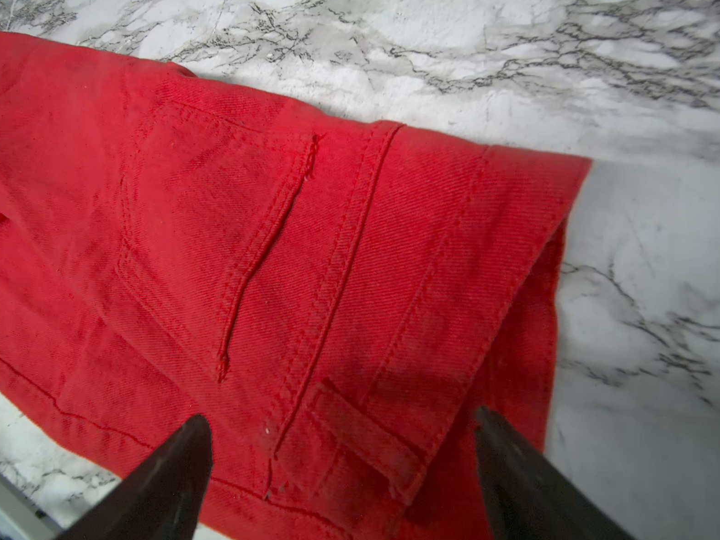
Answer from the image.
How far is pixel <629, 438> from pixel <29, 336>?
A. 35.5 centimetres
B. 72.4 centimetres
A

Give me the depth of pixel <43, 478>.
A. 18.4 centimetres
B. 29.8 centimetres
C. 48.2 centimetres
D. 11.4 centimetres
A

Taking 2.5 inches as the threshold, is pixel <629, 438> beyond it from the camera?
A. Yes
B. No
A

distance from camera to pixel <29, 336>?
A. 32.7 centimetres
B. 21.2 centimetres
B

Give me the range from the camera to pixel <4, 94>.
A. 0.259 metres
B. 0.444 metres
A

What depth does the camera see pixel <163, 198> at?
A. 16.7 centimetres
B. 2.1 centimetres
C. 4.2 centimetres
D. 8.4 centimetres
A

